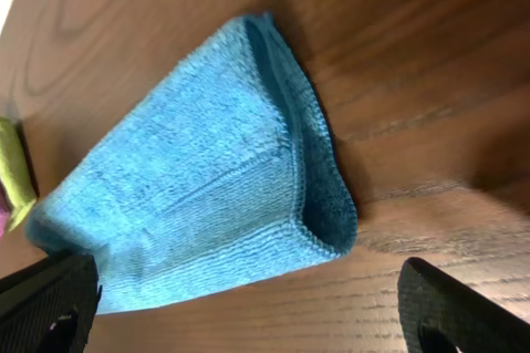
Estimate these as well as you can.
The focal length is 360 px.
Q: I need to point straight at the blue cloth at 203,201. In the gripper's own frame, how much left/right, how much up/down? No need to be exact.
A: Move 23 mm left and 32 mm down.
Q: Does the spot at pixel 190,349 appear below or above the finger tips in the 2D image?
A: The spot at pixel 190,349 appears below the finger tips in the 2D image.
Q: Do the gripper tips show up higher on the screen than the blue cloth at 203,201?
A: No.
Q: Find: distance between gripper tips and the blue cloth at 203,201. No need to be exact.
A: Looks like 100 mm.
